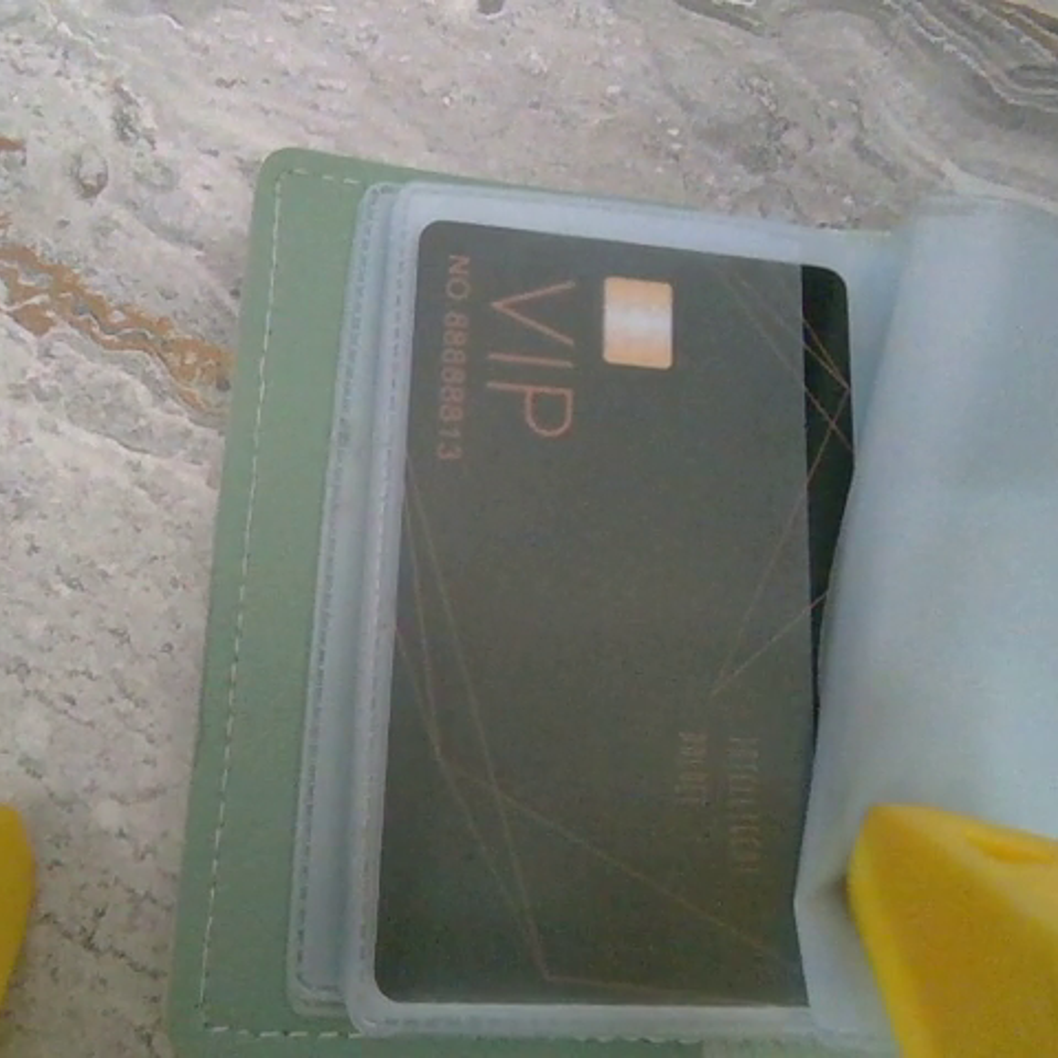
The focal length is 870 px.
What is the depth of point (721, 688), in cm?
9.5
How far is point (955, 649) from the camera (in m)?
0.096
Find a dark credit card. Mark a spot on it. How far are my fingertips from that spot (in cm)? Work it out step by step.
Where the fingertips would meet: pixel (437, 855), depth: about 9.3 cm
Dark credit card: pixel (627, 463), depth: about 10.0 cm
Ahead = object depth - fingertip depth = 10.0 - 9.3 = 0.7 cm
Right of the fingertips: about 2.2 cm
Down from the fingertips: about -4.3 cm
Total distance = sqrt(ahead^2 + right^2 + down^2) = sqrt(0.7^2 + 2.2^2 + (-4.3)^2) = 4.9 cm
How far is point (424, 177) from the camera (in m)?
0.115
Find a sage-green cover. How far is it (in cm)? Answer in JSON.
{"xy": [230, 1008], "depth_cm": 9.3}
